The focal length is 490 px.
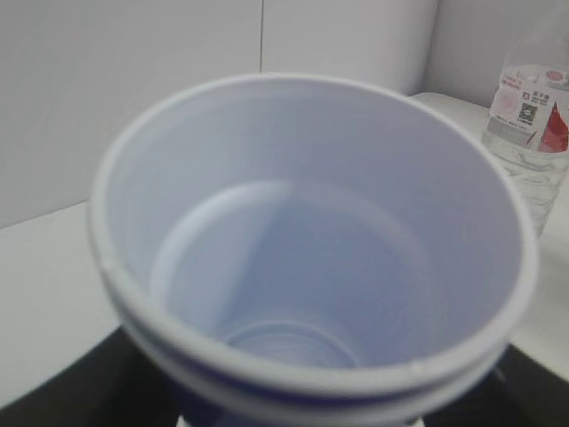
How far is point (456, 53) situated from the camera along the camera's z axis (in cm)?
78.4

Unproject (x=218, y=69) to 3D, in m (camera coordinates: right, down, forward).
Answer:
(-0.066, -0.144, 0.493)

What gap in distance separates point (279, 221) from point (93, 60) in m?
0.33

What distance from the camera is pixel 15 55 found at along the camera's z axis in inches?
14.01

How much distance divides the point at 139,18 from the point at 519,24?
55.6cm

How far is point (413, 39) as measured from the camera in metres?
0.74

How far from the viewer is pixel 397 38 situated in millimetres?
710

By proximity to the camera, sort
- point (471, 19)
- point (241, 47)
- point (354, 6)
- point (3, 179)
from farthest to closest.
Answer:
point (471, 19) → point (354, 6) → point (241, 47) → point (3, 179)

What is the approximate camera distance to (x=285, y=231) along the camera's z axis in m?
0.14

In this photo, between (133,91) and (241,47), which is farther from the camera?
(241,47)

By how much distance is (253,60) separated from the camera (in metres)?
0.52

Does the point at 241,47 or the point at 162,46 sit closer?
the point at 162,46

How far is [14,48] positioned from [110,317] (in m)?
0.20

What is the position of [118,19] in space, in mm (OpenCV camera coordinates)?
(-134, -157, 397)

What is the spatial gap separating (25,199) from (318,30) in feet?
1.20

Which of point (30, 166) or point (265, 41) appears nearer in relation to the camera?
point (30, 166)

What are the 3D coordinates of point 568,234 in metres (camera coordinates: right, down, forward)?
(0.267, 0.019, 0.468)

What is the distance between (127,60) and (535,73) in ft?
1.05

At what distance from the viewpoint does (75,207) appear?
440 millimetres

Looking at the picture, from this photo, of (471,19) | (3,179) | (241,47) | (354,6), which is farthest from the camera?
(471,19)

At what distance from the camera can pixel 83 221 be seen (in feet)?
1.39

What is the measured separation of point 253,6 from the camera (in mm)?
491

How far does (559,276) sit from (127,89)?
39.7 cm
